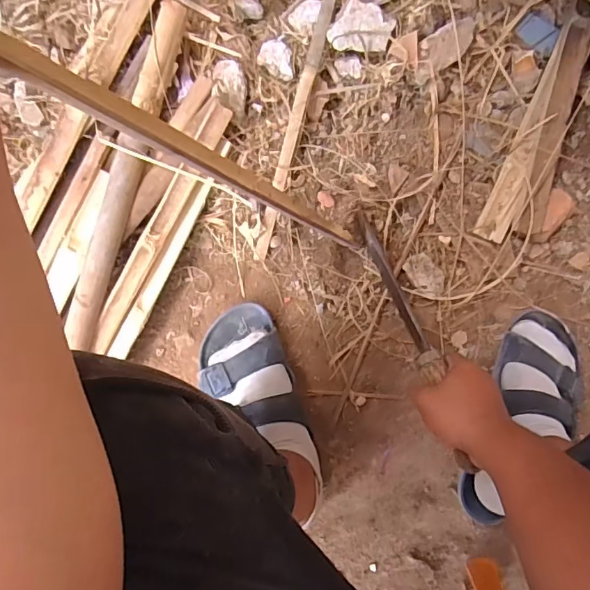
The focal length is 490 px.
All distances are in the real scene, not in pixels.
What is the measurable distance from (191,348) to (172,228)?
15.7cm

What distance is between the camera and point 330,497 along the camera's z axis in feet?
2.081

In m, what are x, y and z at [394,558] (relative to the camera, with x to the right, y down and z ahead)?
(0.131, 0.345, 0.633)

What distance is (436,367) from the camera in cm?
51.2

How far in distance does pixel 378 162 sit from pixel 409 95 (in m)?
0.099

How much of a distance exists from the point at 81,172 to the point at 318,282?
0.313 m

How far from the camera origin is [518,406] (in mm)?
571

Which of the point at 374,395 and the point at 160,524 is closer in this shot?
the point at 160,524

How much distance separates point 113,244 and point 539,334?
21.13 inches

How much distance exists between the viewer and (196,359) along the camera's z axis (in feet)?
2.127

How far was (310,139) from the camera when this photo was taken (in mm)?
651

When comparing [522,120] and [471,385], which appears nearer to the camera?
[471,385]

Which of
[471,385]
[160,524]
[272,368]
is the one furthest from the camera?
[272,368]

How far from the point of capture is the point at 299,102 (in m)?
0.618

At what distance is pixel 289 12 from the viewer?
647 millimetres

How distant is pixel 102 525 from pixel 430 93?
60.1 cm

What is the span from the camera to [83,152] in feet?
1.948

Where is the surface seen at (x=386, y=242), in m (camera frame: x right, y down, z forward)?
(0.119, -0.068, 0.639)

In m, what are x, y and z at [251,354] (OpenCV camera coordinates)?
(-0.052, 0.071, 0.588)

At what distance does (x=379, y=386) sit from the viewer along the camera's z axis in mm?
643

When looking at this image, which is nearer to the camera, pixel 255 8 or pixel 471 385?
pixel 471 385

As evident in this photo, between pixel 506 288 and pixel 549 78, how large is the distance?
270 mm

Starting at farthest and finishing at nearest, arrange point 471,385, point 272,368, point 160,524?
point 272,368
point 471,385
point 160,524
